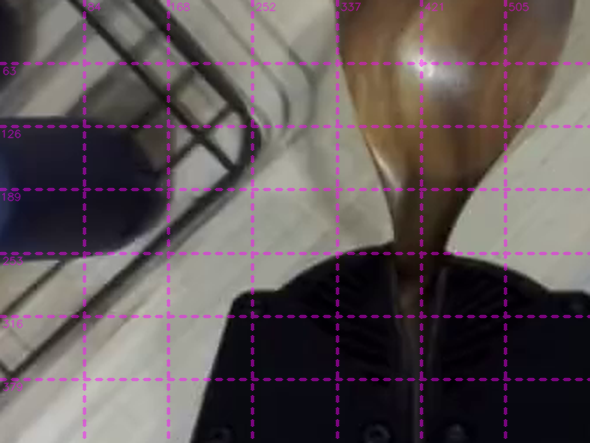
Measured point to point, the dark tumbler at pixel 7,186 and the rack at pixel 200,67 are 8.2 centimetres apart.
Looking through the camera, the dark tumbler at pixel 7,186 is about 25.3 centimetres away.
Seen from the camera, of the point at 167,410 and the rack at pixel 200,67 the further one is the point at 167,410.
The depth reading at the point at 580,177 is 32.7 centimetres.
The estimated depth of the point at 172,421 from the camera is 38.5 centimetres.
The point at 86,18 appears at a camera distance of 35.9 centimetres.
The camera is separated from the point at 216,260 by 37.0 centimetres.
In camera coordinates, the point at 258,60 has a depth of 35.2 centimetres.
